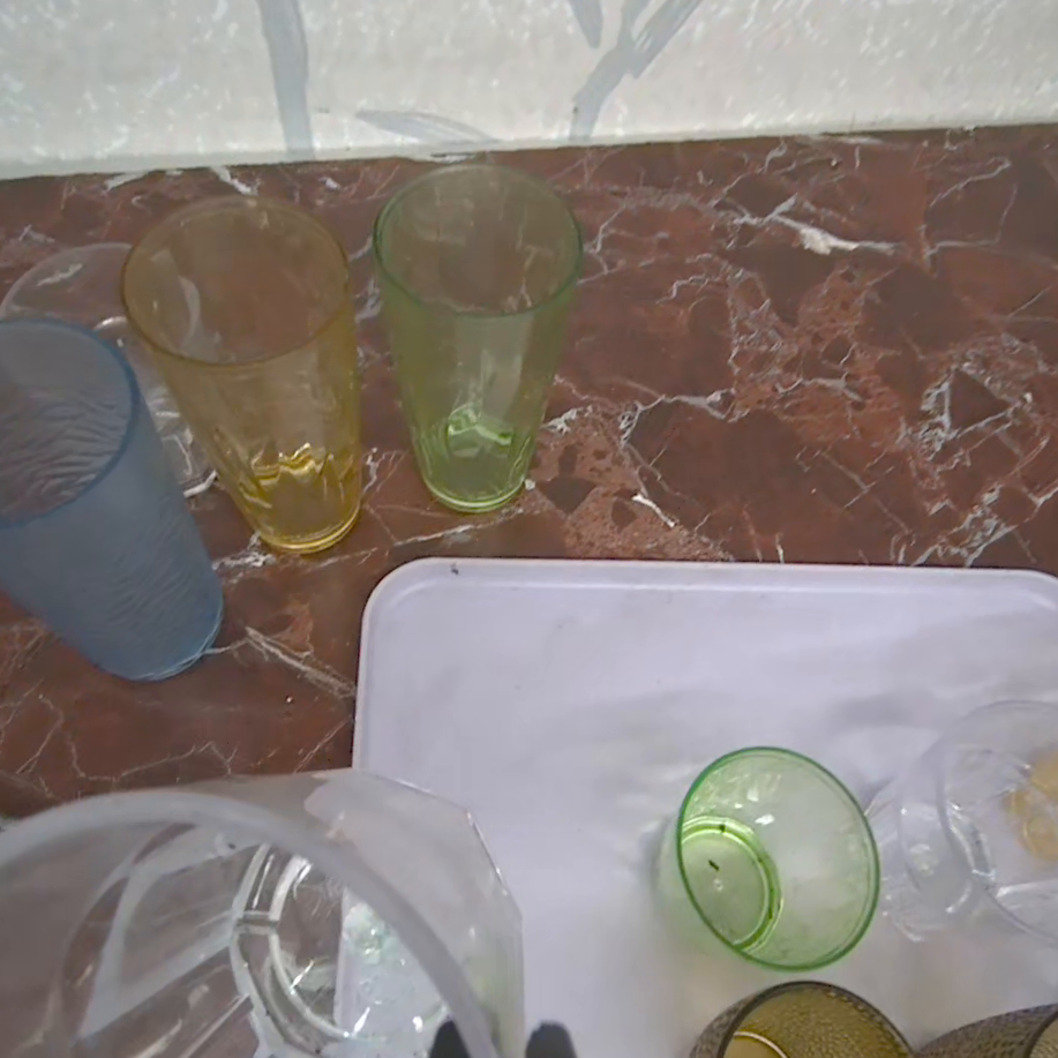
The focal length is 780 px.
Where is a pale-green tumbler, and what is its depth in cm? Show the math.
Position in the image: (474, 340)
Endpoints: (389, 351), (567, 321)
Size in pixels = sqrt((567 - 389)**2 + (351 - 321)**2) = 181 px
Real size ~ 7.5 cm
Depth = focal length * real size / size in pixels = 780 * 7.5 / 181 = 32.3 cm
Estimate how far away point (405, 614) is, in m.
0.39
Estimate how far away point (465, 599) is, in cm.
39.5
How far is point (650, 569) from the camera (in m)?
0.40
